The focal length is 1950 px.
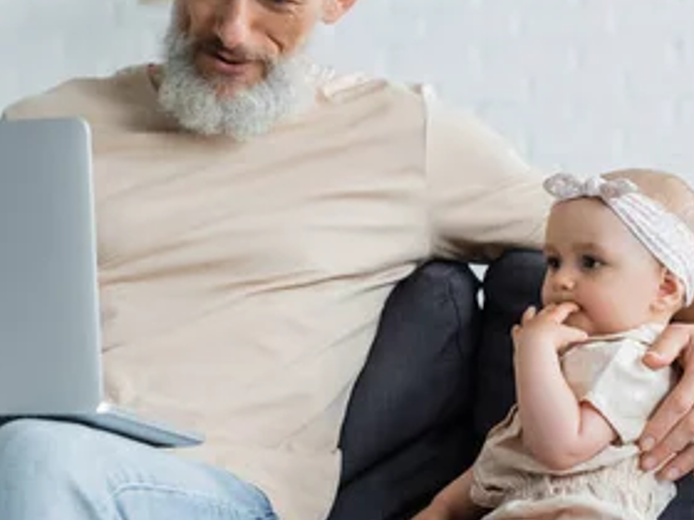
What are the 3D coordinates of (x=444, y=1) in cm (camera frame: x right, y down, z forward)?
(24, -63, 470)

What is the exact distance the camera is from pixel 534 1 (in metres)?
4.66

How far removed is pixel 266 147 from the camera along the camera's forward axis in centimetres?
228

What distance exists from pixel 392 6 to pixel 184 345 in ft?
8.75

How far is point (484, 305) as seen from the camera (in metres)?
2.32

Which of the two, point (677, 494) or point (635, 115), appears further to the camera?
point (635, 115)

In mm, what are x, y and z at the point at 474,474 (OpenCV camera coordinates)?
(139, 234, 2139)

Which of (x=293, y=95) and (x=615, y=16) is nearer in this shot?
(x=293, y=95)

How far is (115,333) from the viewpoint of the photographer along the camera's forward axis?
7.16ft

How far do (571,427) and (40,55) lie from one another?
3.10 m

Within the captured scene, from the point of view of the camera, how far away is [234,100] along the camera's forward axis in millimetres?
2265

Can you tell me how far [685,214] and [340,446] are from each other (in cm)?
47

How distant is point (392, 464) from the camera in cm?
224

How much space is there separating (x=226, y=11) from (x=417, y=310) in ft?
1.38

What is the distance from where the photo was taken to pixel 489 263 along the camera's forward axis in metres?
2.35

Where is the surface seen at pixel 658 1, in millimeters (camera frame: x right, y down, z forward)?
(736, -612, 4602)

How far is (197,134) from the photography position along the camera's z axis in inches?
90.8

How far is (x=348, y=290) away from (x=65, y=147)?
2.13 feet

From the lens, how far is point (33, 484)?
164 cm

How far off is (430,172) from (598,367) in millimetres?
378

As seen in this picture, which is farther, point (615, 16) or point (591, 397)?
point (615, 16)
